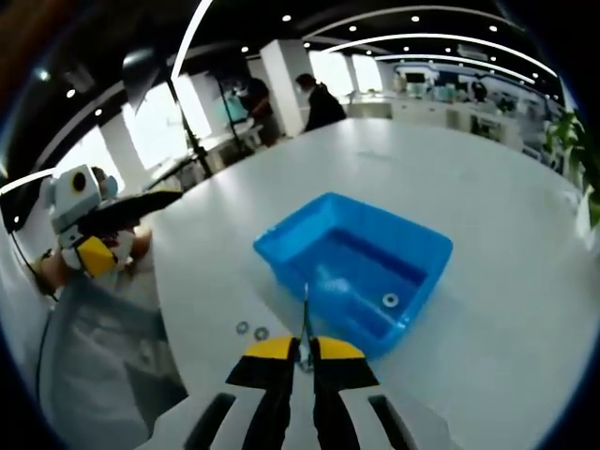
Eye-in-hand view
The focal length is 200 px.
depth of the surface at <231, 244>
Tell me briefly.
Somewhere near 31.4 centimeters.
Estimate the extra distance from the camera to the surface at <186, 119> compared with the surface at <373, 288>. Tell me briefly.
Roughly 47.2 centimeters.
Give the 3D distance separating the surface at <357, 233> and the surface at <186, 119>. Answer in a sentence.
They're about 90.2 centimeters apart.
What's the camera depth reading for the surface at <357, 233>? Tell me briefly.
Depth: 24.4 centimeters.
